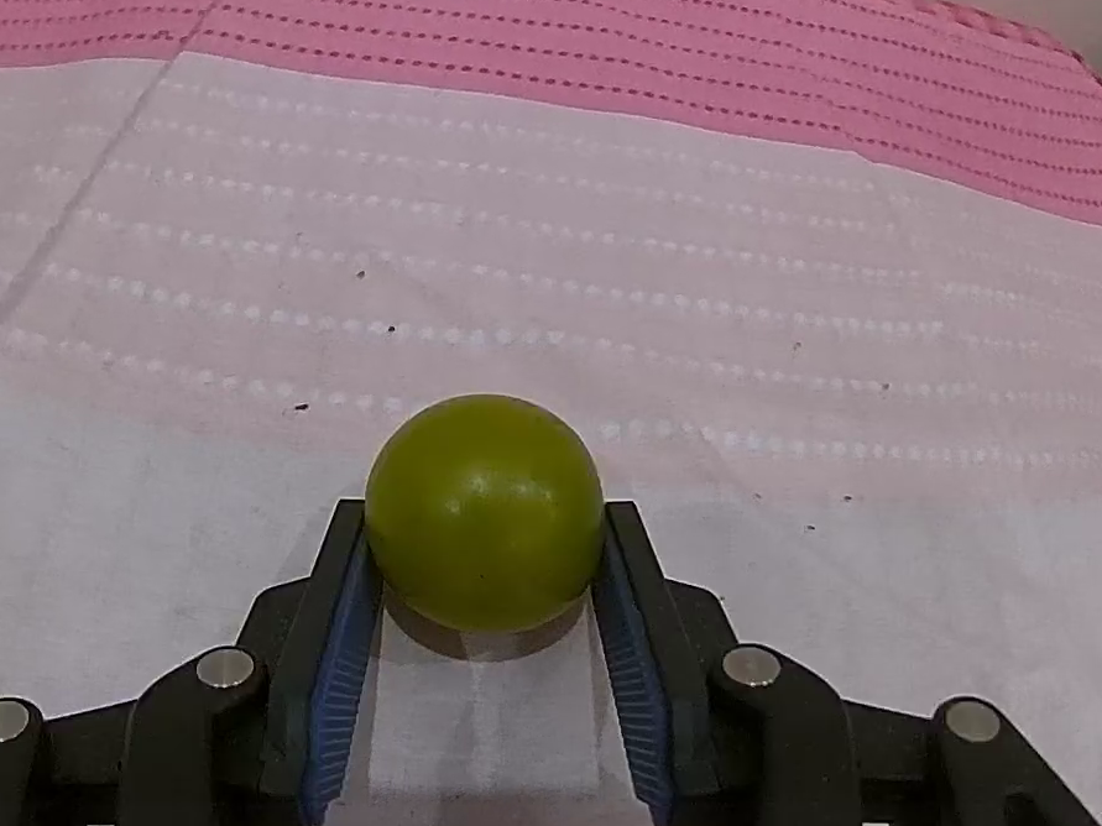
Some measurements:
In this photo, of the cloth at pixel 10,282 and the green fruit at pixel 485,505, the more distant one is the cloth.
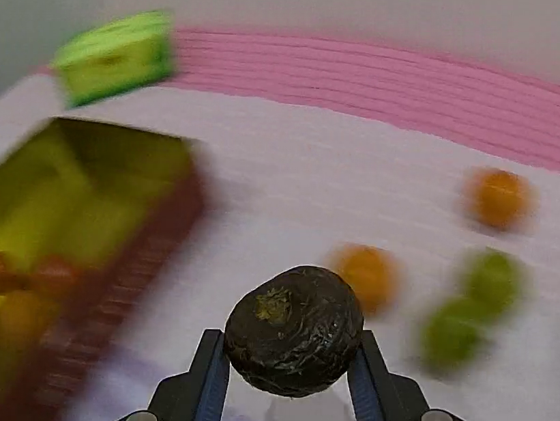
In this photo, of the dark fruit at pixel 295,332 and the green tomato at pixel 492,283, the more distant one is the green tomato.
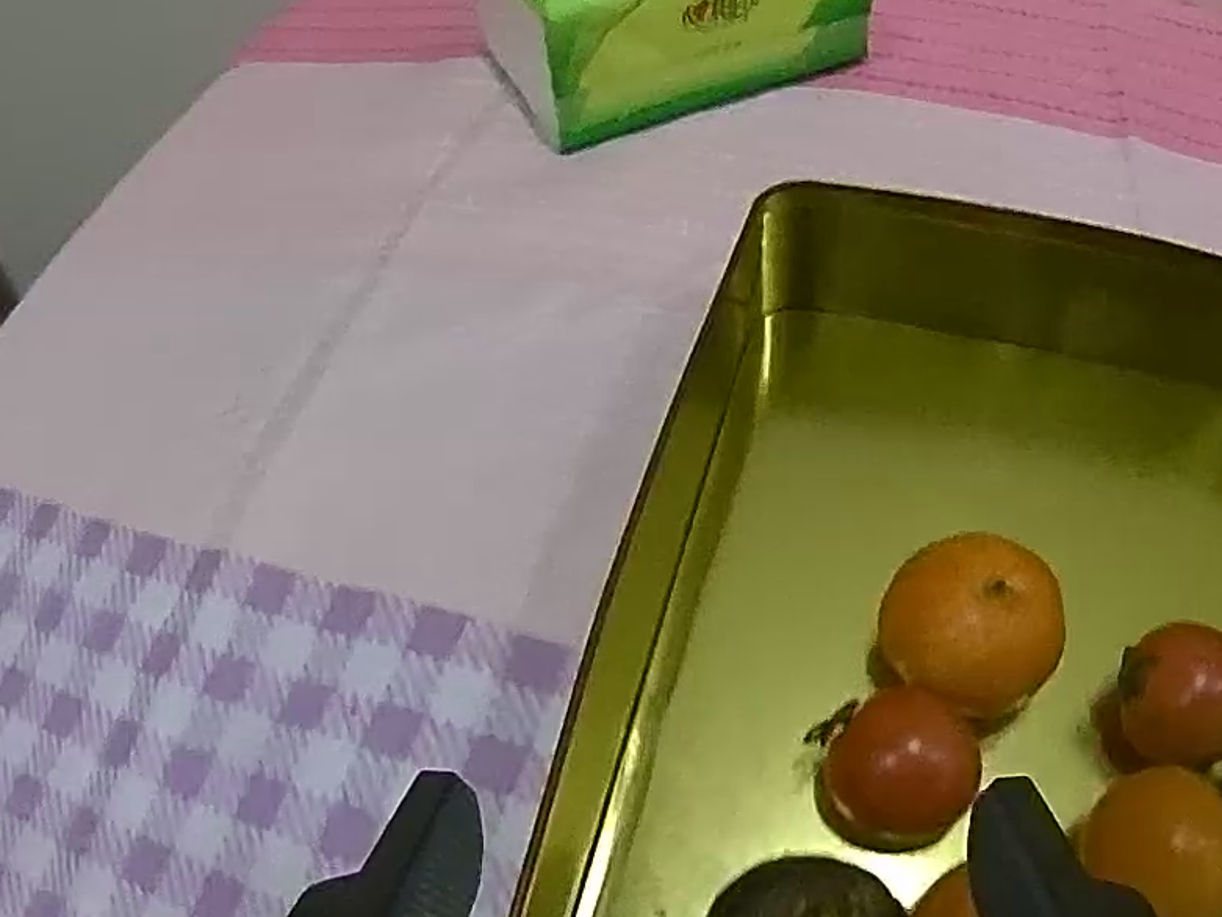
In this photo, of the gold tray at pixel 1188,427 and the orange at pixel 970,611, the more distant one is the gold tray.
